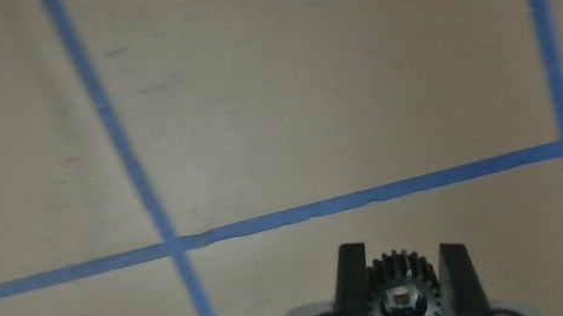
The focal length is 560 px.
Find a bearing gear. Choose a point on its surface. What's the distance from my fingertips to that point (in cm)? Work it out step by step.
Where the fingertips would meet: pixel (401, 279), depth: about 16.0 cm
Bearing gear: pixel (404, 299), depth: about 14.0 cm
Ahead = object depth - fingertip depth = 14.0 - 16.0 = -2.0 cm
Right of the fingertips: about -0.1 cm
Down from the fingertips: about -0.2 cm
Straight-line distance = sqrt(ahead^2 + right^2 + down^2) = sqrt((-2.0)^2 + (-0.1)^2 + (-0.2)^2) = 2.0 cm
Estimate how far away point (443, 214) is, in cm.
32.5
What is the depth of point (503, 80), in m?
0.30
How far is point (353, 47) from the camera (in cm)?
29.3
